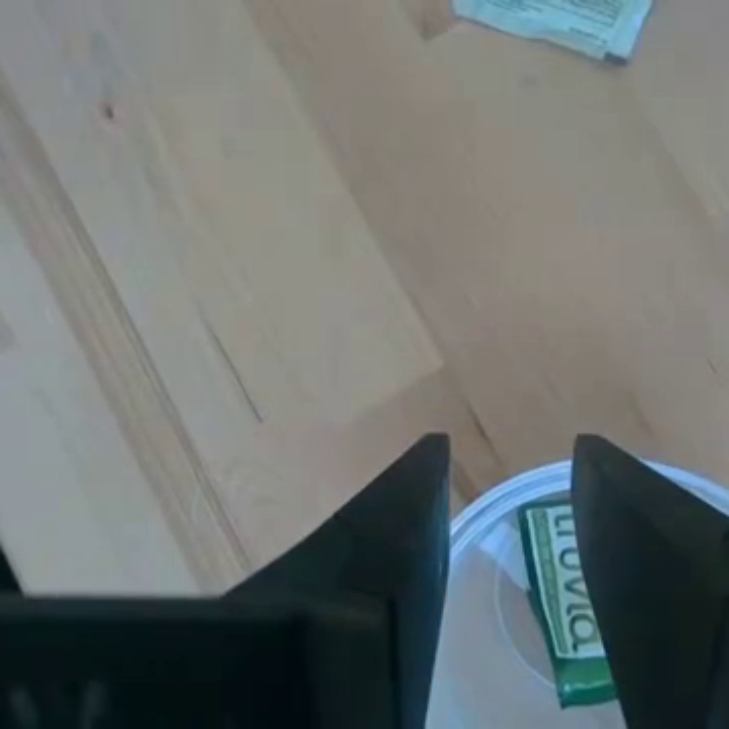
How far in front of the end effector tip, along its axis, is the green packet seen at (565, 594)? About 5.6 cm along the axis.
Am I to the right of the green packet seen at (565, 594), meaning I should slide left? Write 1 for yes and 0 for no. 0
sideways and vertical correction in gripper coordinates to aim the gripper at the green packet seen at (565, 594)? It's 2.3 cm to the right and 7.1 cm down.
